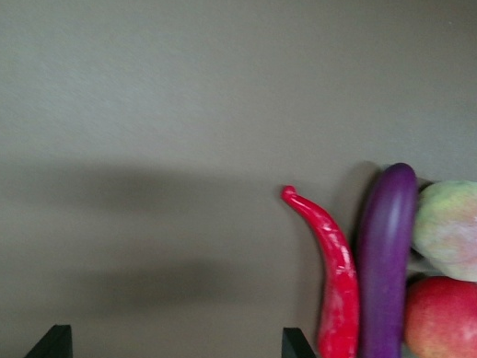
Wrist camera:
[request] Sorting the purple eggplant and the red chili pepper @ (340, 312) by pixel row counted from the top, largest first, which ends up first in the list: the red chili pepper @ (340, 312) or the purple eggplant?
[reply] the red chili pepper
[request] Suppose a robot must pull the purple eggplant, not push it, so it lines up with the image centre. Which side of the purple eggplant should the gripper hold, right or left?
[reply] left
